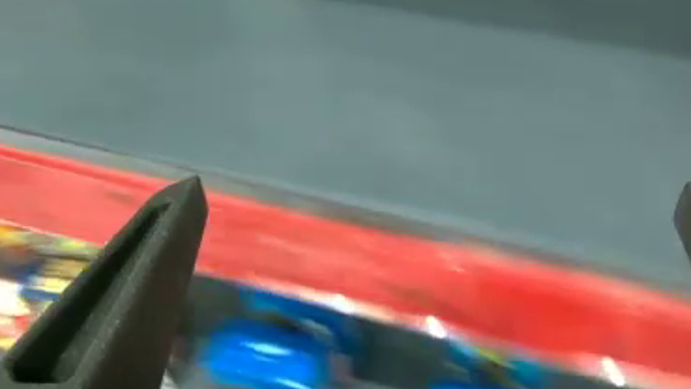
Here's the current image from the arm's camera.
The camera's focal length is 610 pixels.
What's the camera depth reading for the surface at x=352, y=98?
11.5 inches

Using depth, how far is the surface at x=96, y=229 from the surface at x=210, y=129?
2.5 inches

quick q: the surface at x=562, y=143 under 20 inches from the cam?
Yep

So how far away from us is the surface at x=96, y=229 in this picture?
10.8 inches

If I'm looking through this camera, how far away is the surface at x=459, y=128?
10.8 inches

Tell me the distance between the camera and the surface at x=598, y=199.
9.6 inches

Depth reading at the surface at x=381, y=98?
11.4 inches

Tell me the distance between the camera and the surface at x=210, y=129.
11.0 inches

